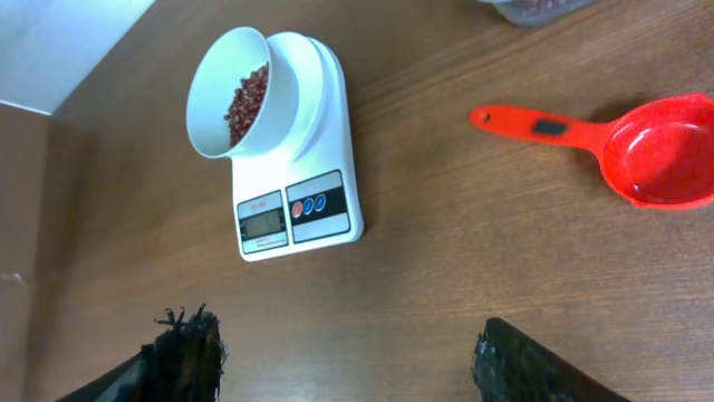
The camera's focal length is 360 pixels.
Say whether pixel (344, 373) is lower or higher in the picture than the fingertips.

In the picture, pixel (344, 373) appears lower than the fingertips.

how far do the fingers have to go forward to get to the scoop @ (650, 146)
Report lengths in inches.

The gripper's remaining advance to be level with the scoop @ (650, 146) is 5.1 inches.

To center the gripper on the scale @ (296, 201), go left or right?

For alignment with the scale @ (296, 201), the direction of travel is left.

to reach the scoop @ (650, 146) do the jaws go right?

Yes.

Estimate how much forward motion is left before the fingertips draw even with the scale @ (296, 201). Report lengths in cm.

In the pointing direction, the distance still to close between the jaws and the scale @ (296, 201) is 24.0 centimetres.

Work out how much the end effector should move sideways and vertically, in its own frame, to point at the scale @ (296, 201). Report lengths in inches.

The alignment correction needed for the scale @ (296, 201) in the gripper's frame is 2.2 inches to the left and 2.8 inches down.

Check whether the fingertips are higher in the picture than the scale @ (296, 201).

No.

